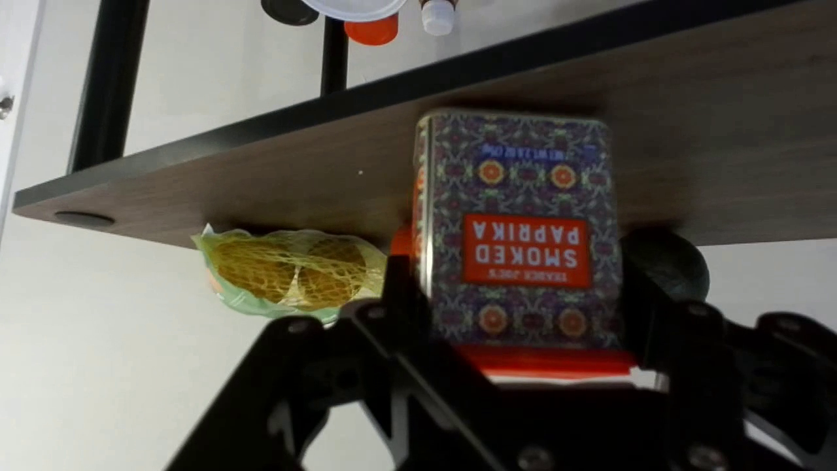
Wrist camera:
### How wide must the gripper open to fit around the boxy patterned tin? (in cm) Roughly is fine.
Approx. 6 cm.

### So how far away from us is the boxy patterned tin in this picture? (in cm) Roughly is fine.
Approx. 13 cm.

